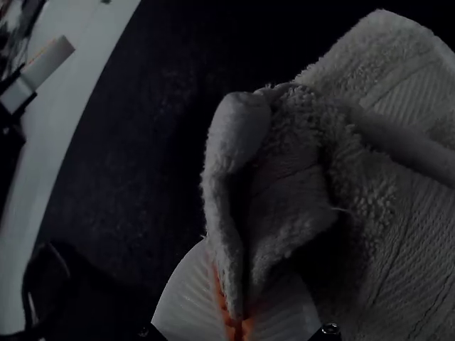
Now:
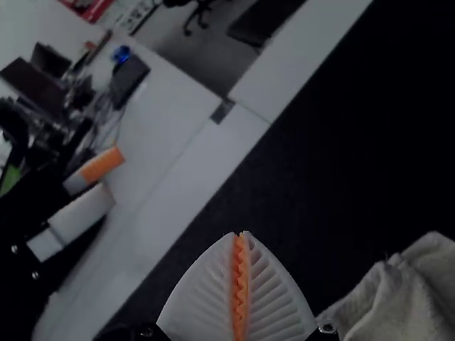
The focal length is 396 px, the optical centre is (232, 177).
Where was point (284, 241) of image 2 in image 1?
[180, 87]
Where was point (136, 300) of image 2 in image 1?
[50, 217]
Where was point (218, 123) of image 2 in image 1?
[107, 3]
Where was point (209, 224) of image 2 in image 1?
[102, 100]
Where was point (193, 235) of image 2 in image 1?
[89, 120]
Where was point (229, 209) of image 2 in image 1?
[120, 76]
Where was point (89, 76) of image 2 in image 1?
[5, 22]
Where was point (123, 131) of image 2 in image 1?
[30, 52]
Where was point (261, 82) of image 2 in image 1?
out of view
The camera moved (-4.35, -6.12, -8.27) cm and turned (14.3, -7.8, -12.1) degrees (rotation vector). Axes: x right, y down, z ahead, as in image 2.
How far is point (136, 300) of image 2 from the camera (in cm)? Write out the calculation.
In image 1: (50, 217)
Lens distortion: too large to triangulate
Depth by eye ≈ 53.1 cm
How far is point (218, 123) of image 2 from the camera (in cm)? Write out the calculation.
In image 1: (107, 3)
Lens distortion: too large to triangulate
Depth by eye ≈ 65.2 cm
